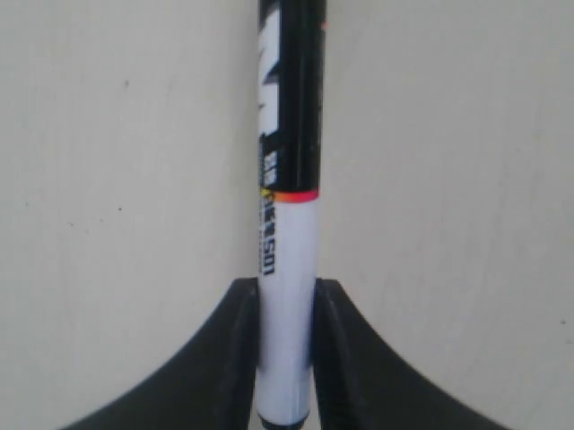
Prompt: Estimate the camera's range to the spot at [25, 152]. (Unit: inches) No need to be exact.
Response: 7

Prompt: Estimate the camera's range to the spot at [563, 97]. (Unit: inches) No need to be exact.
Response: 4

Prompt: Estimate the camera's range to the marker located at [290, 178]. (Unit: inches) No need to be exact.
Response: 4

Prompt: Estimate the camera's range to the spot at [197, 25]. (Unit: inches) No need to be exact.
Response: 5

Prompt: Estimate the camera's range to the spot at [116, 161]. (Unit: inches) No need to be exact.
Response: 6

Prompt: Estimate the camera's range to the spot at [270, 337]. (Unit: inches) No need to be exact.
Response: 4

